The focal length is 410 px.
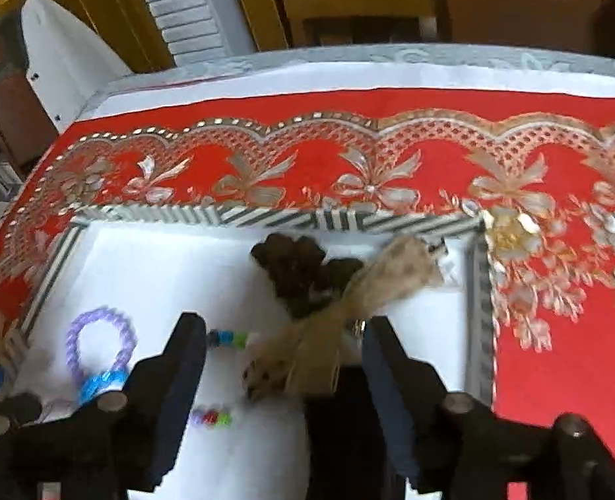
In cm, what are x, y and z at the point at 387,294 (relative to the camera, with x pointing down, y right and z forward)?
(2.6, 4.5, 22.5)

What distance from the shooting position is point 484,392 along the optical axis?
185 mm

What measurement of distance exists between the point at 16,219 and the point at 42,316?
20.3 centimetres

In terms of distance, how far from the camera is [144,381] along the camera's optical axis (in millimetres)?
88

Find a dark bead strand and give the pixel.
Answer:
(299, 268)

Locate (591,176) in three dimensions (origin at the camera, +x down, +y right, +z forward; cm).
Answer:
(-5.5, 23.6, 26.9)

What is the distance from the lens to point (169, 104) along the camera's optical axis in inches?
17.97

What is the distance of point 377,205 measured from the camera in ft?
0.99

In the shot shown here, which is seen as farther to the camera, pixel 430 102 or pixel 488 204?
pixel 430 102

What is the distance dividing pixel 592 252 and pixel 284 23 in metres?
0.92

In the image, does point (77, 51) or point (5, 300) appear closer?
point (5, 300)

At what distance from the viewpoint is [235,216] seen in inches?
11.17

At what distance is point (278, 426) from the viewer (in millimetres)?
223

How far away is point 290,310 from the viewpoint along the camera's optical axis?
0.26 metres

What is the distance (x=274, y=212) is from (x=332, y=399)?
0.13m

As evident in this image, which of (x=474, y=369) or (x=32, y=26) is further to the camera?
(x=32, y=26)

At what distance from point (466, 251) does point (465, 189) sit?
0.06 meters

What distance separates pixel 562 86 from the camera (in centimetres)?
33.1
